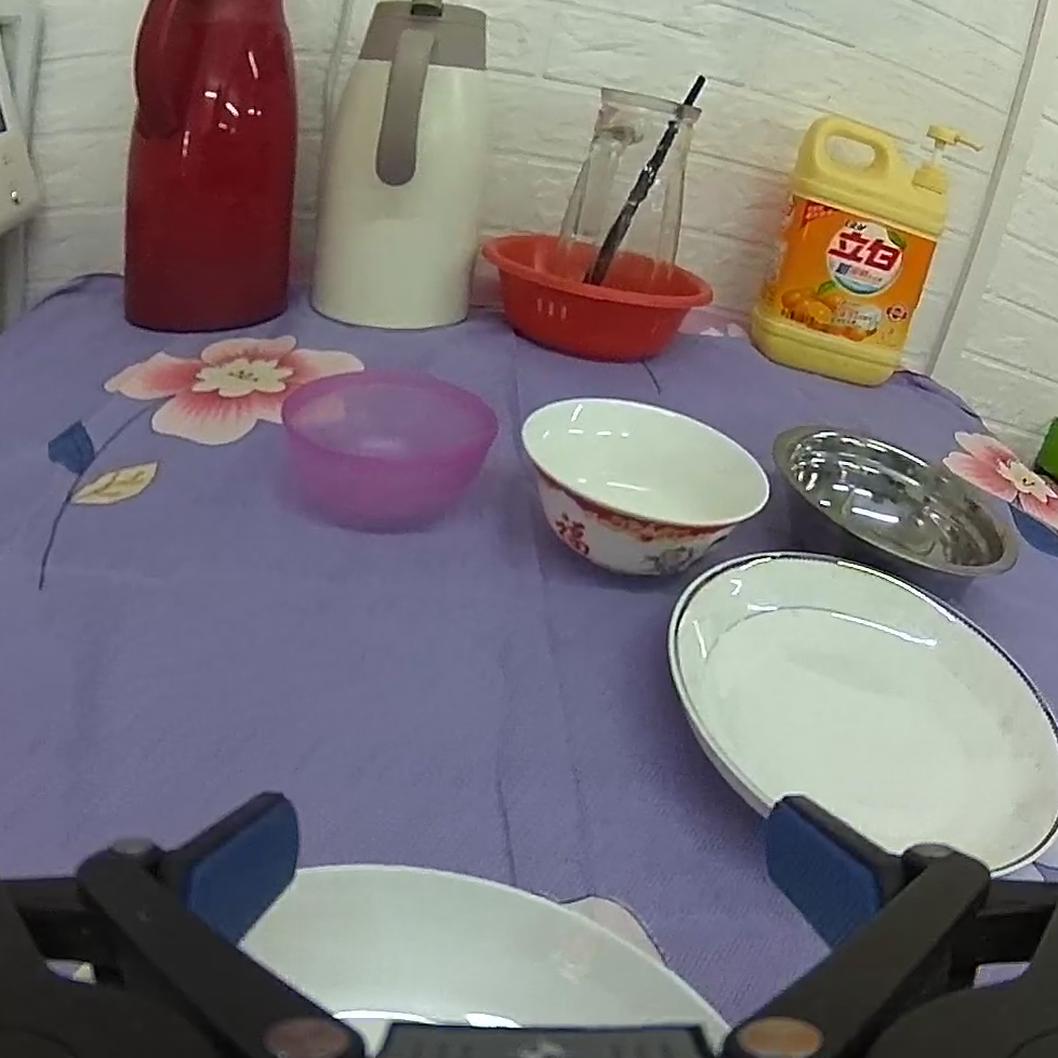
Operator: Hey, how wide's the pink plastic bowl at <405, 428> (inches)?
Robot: Just about 3 in.
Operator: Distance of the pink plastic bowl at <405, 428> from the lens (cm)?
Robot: I'd say 40 cm.
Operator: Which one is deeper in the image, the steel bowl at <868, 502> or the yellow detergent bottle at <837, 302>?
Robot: The yellow detergent bottle is farther.
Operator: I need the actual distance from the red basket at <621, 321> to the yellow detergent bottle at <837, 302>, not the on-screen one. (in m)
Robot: I'd say 0.23 m.
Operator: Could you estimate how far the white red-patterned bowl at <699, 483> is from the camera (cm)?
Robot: The depth is 39 cm.
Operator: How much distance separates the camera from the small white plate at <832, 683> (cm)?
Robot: 33 cm from the camera.
